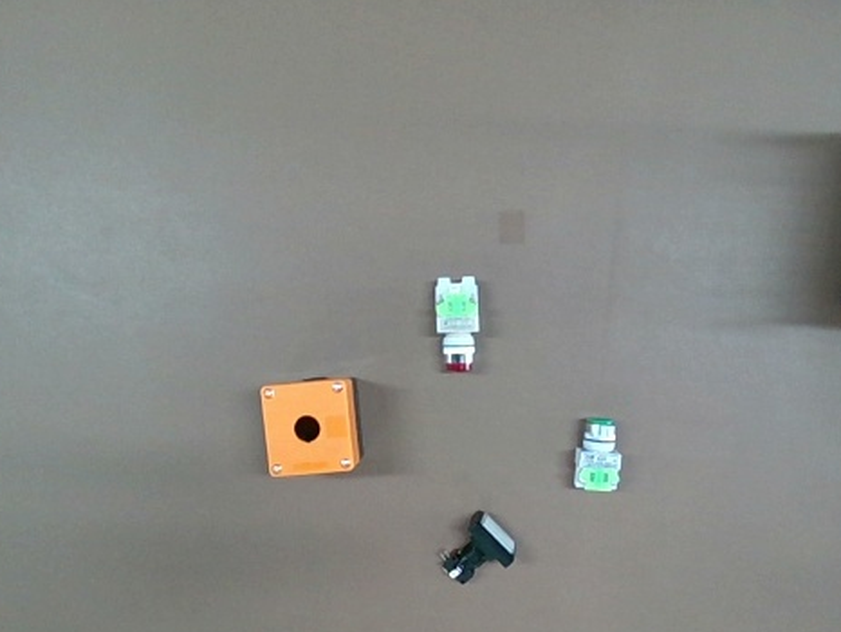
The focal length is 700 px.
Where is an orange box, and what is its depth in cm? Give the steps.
Location: (309, 414)
Opposite edges: (307, 382), (315, 474)
Size in the image = sqrt((315 - 307)^2 + (474 - 382)^2) = 92 px
Real size ≈ 7.7 cm
Distance = focal length * real size / size in the image = 700 * 7.7 / 92 = 58.6 cm
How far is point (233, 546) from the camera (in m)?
0.655
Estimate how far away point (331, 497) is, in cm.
65.2
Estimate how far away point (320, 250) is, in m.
0.631
